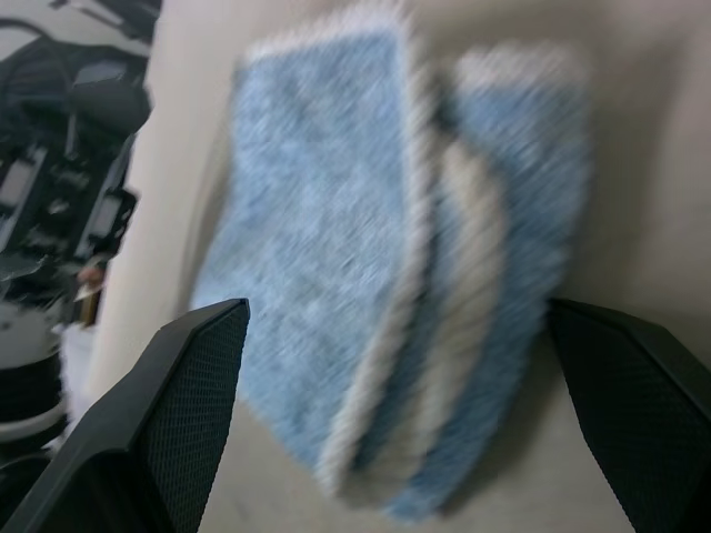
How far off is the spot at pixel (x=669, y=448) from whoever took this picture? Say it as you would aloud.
Six centimetres
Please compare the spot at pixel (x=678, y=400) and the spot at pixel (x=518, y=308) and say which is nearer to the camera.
The spot at pixel (x=678, y=400)
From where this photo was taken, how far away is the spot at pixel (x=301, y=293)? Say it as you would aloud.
Thirteen centimetres
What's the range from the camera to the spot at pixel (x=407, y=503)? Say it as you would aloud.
Nine centimetres
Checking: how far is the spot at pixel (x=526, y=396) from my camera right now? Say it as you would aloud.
Nine centimetres
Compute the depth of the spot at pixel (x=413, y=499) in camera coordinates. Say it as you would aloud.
Nine centimetres
